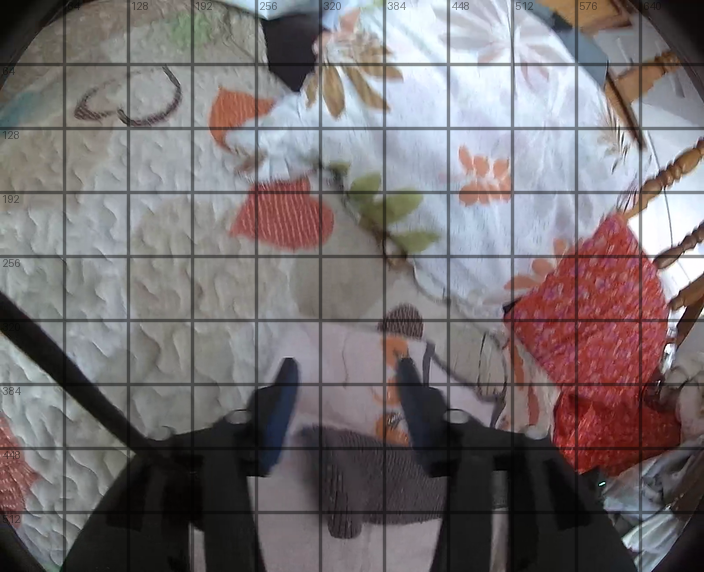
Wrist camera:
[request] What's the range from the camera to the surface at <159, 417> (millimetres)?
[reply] 115
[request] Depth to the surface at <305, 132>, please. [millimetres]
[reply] 213
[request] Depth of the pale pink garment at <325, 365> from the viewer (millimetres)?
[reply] 198
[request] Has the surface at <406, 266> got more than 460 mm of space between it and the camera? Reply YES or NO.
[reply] NO.
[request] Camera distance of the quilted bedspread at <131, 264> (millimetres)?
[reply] 126
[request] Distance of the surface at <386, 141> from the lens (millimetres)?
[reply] 224
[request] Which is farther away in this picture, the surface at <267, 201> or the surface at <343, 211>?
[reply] surface at <343, 211>
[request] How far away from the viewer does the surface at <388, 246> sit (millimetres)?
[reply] 277
